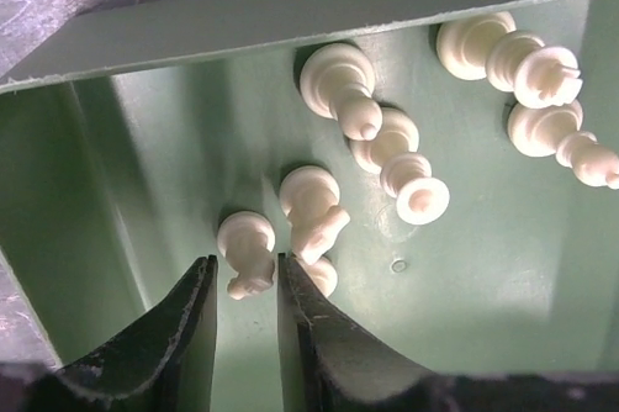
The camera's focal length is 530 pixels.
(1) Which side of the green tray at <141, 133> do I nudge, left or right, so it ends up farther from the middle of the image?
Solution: right
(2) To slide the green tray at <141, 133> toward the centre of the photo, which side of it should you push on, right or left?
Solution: left
